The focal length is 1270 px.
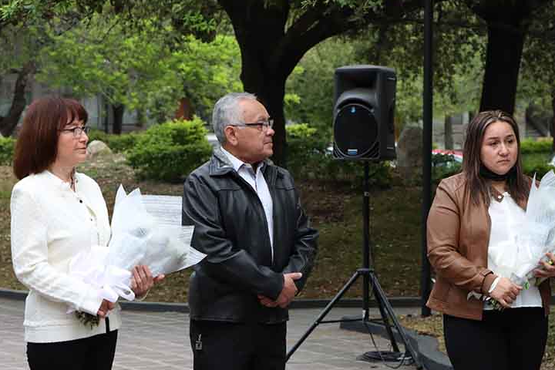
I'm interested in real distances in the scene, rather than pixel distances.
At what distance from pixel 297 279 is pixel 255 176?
1.69ft

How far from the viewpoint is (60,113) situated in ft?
17.4

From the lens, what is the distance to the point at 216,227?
18.5 ft

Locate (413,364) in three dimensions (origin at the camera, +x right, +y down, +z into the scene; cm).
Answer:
(116, 153, 1077)

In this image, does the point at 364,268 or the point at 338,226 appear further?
the point at 338,226

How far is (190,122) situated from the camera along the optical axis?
100.0 feet

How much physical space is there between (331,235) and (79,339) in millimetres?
13674

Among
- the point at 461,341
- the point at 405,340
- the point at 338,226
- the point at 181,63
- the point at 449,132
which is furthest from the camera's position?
the point at 449,132

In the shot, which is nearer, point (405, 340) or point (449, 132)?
point (405, 340)

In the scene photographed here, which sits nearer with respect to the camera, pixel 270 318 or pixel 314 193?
pixel 270 318

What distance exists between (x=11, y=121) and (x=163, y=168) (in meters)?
20.8

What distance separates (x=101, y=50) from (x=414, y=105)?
21.0 meters

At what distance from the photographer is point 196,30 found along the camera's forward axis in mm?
19543

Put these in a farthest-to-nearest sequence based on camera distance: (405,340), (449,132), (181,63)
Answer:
(449,132), (181,63), (405,340)

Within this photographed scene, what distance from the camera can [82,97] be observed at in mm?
51955

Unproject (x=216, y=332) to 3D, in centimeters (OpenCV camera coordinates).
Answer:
(-27, 66, 564)

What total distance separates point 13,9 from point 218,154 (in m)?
9.50

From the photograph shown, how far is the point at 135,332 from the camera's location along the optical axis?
12.9 m

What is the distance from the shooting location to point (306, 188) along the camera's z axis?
22.2m

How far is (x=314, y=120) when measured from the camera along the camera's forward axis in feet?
181

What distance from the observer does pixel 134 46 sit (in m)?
37.0

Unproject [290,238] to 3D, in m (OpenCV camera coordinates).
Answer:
(0.06, 0.25, 5.80)

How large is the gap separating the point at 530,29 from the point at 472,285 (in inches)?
581
